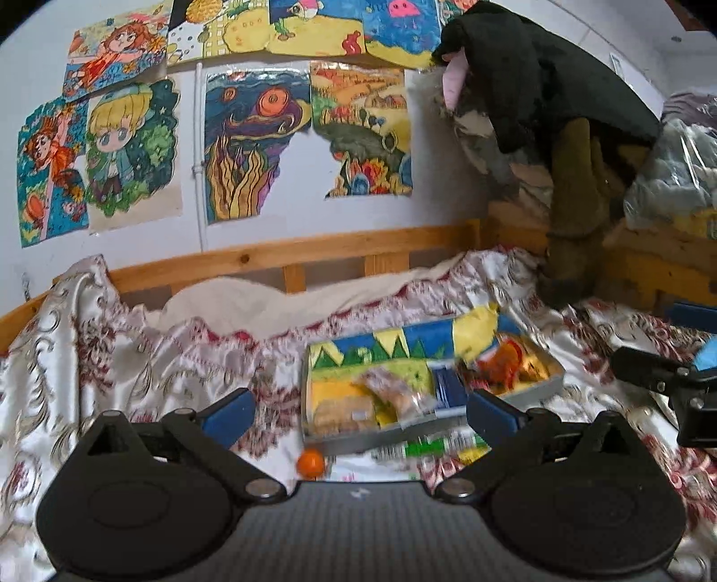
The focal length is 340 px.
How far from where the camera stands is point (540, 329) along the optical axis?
1.770 feet

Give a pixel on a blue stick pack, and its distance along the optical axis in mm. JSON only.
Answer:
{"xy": [444, 387], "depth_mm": 416}

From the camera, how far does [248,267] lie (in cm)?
68.8

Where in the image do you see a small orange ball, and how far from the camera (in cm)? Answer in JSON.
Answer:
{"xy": [310, 462], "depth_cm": 34.0}

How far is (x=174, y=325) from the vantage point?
1.717ft

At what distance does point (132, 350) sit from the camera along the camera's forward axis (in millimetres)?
455

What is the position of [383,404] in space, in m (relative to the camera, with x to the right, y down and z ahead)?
(0.029, 0.118, 0.411)

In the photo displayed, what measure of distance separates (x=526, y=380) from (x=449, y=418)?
133 millimetres

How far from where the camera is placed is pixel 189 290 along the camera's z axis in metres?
0.622

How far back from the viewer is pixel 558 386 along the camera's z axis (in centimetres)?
38.2

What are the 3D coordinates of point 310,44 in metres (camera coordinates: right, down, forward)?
(-0.127, -0.661, 0.620)

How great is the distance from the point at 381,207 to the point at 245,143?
37.4cm

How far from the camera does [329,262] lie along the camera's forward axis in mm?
750

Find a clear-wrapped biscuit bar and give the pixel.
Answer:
(395, 396)

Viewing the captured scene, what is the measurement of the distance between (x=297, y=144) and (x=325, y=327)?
436 mm

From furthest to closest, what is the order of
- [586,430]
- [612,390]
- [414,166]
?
1. [414,166]
2. [612,390]
3. [586,430]

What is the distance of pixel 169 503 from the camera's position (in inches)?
1.87

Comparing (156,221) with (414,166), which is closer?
(156,221)

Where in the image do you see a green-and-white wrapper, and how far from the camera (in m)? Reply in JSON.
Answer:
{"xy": [430, 448], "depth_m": 0.343}

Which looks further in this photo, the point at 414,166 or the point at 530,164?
the point at 414,166

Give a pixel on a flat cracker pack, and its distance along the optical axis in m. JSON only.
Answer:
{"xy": [343, 414], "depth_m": 0.373}

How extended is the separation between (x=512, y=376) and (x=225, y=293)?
551mm
